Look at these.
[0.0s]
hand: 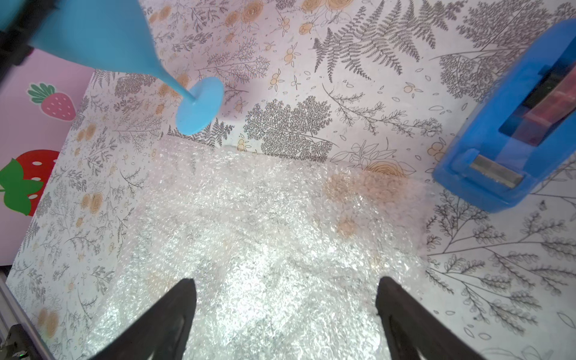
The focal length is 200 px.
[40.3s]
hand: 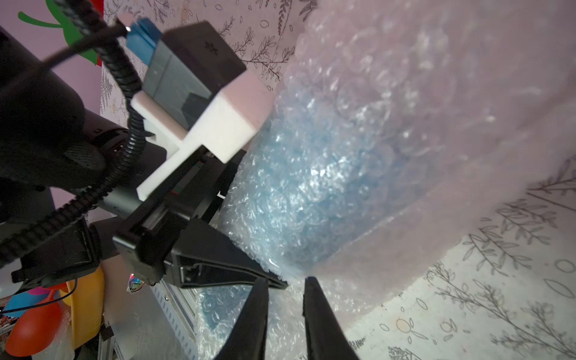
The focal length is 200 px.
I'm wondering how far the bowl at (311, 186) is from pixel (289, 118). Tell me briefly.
Straight line: 2.6 cm.
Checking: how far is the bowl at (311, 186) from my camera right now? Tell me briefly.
The bowl at (311, 186) sits about 7.5 cm away.
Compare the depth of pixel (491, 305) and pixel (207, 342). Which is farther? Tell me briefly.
Pixel (207, 342) is the farther one.
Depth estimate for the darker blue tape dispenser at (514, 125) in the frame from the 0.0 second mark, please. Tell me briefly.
Somewhere near 14.2 cm.
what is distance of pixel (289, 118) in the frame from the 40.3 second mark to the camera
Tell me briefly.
It's 7.8 cm away.
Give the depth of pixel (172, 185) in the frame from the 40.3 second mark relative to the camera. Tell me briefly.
12.6 cm.
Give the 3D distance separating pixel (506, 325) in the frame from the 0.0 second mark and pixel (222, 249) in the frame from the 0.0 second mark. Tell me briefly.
Straight line: 25.9 cm.
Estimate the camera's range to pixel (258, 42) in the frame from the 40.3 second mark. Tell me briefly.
About 18.4 cm from the camera.
